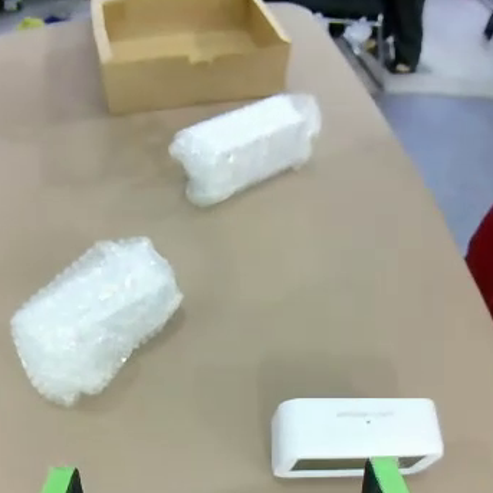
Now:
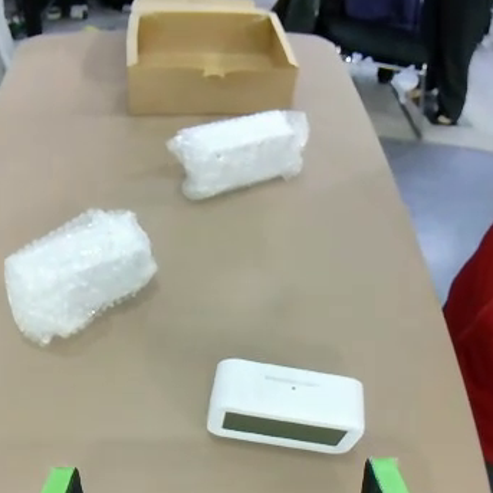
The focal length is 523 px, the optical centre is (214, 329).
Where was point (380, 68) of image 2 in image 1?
[330, 23]
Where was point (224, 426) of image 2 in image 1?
[293, 469]
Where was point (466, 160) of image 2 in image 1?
[431, 107]
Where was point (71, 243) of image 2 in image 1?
[84, 287]
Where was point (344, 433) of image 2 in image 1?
[421, 457]
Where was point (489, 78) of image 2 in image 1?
[441, 20]
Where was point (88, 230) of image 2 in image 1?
[102, 269]
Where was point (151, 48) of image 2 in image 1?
[121, 37]
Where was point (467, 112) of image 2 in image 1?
[425, 58]
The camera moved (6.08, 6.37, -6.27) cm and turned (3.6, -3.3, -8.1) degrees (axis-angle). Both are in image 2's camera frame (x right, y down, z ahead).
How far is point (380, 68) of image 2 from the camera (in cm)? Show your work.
Match in image 1: (330, 23)
Lens distortion: too large to triangulate
Depth ≈ 238.6 cm
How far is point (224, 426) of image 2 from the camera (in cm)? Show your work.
Match in image 1: (293, 469)
Lens distortion: too large to triangulate
Depth ≈ 46.1 cm
